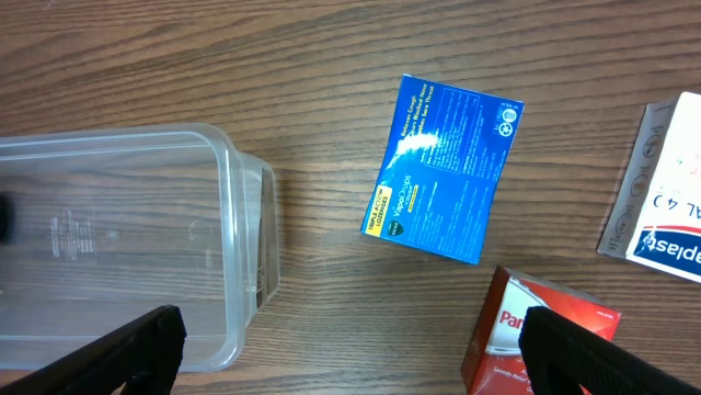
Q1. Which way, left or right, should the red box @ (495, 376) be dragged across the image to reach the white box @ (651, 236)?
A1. right

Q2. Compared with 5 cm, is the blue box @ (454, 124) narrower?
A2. no

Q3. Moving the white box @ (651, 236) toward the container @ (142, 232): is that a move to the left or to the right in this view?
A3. left

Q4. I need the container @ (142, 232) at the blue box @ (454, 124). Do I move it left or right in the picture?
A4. right

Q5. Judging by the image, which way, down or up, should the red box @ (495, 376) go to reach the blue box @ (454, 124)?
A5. up

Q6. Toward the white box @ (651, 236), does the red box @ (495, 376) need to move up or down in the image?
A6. up

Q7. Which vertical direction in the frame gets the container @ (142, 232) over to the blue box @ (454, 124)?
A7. up

